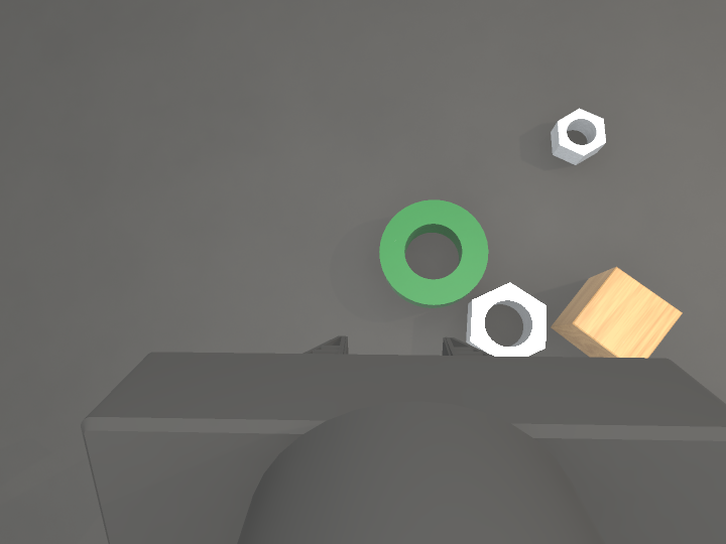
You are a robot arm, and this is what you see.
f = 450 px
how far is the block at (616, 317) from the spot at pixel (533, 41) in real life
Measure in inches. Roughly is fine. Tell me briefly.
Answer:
About 7 inches, straight-line.
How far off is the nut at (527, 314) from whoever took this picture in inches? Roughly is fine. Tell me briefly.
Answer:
It's roughly 10 inches from the lens.
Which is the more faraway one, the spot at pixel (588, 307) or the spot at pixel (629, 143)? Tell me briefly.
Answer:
The spot at pixel (629, 143) is deeper.
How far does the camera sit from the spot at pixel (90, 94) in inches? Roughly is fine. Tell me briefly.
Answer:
Approximately 12 inches.
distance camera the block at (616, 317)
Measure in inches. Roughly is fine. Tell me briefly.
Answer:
Its depth is about 9 inches.
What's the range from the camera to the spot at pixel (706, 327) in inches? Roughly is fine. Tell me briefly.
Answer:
Approximately 10 inches.
